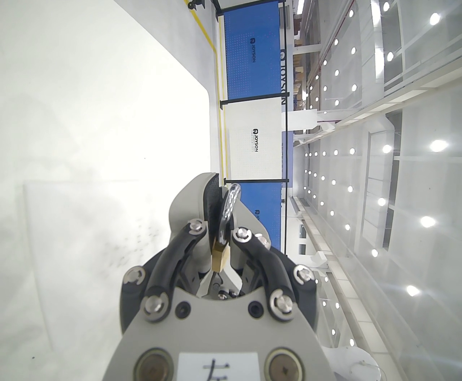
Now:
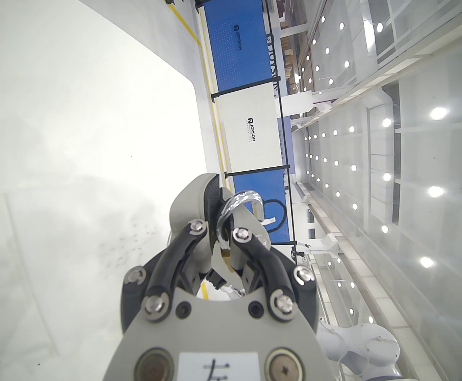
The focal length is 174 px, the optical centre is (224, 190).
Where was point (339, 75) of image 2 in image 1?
[345, 98]
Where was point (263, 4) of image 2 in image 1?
[281, 20]
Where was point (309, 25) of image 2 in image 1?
[322, 46]
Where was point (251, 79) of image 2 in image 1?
[261, 91]
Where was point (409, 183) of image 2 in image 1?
[403, 210]
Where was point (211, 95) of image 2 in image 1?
[220, 102]
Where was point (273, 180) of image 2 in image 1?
[270, 191]
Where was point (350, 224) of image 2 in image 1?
[341, 244]
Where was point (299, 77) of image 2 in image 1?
[306, 94]
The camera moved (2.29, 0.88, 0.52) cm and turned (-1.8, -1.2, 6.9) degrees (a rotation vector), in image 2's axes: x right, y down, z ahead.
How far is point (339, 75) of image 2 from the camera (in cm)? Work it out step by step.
In image 1: (345, 98)
Lens distortion: too large to triangulate
Estimated depth ≈ 476.8 cm
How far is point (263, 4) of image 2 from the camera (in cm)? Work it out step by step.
In image 1: (281, 20)
Lens distortion: too large to triangulate
Estimated depth ≈ 240.1 cm
